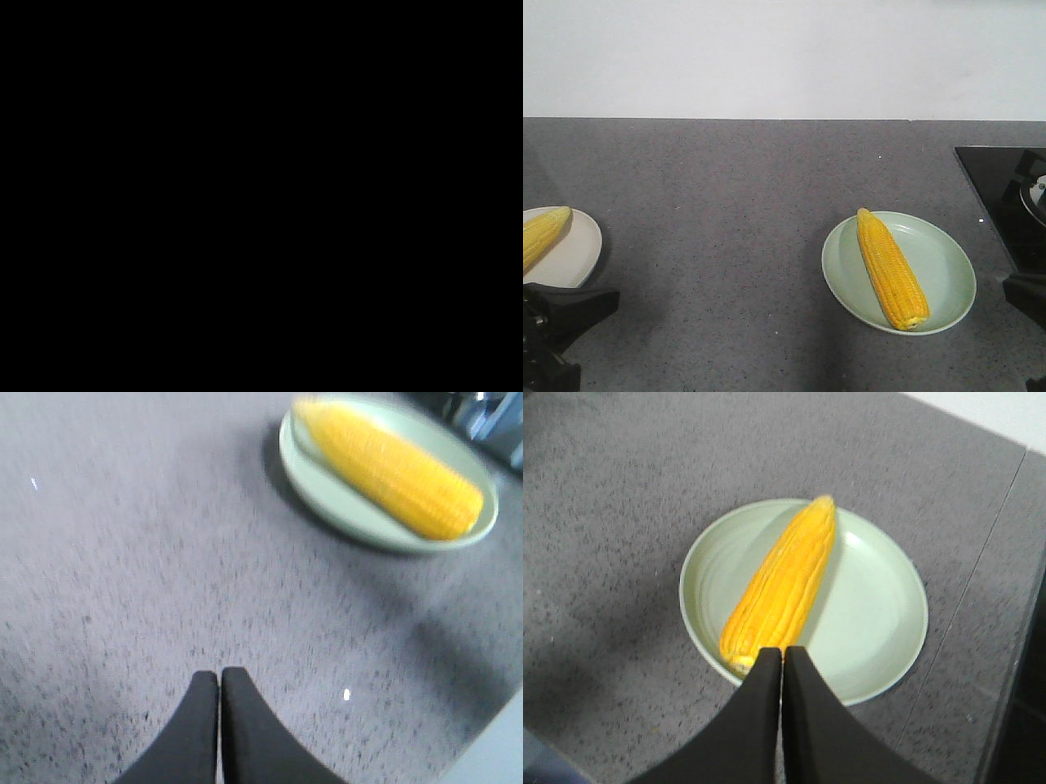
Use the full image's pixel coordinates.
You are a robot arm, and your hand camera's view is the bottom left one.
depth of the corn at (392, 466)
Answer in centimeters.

Depth: 37 centimeters.

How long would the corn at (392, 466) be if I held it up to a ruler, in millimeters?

Probably 184 millimeters.

